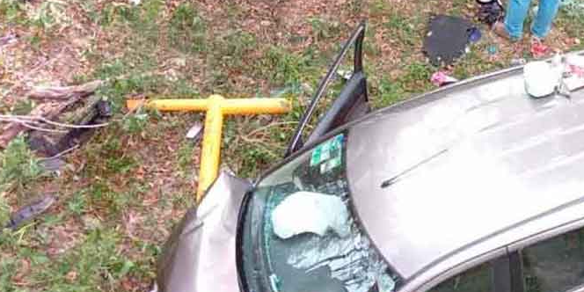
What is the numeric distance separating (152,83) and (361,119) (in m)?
2.29

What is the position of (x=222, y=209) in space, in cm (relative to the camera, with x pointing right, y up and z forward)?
(-41, -38, 441)

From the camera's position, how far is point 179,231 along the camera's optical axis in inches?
177

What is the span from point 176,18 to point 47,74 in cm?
116

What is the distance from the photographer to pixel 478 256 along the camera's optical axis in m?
3.48

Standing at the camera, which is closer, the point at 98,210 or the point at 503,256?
the point at 503,256

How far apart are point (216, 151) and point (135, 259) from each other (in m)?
0.99

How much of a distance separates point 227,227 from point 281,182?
41cm

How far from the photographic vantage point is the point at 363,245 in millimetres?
3706

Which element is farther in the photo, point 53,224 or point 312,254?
point 53,224

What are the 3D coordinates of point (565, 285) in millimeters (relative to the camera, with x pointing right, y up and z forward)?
(1455, -743, 3757)

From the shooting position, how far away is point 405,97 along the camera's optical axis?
6003 mm

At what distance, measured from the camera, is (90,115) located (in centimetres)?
560

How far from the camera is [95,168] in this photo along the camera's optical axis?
5546mm

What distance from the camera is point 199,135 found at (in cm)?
581

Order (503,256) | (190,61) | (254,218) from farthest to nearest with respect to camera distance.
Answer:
1. (190,61)
2. (254,218)
3. (503,256)

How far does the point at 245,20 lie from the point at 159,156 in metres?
1.61

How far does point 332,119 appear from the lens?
4.76 metres

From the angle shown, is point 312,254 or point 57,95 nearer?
point 312,254

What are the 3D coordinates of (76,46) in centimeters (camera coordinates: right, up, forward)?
(-175, 82, 629)

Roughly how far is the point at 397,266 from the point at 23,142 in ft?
10.1

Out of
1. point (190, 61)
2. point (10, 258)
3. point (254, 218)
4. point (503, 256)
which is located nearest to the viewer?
point (503, 256)

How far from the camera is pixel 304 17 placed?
21.8 feet
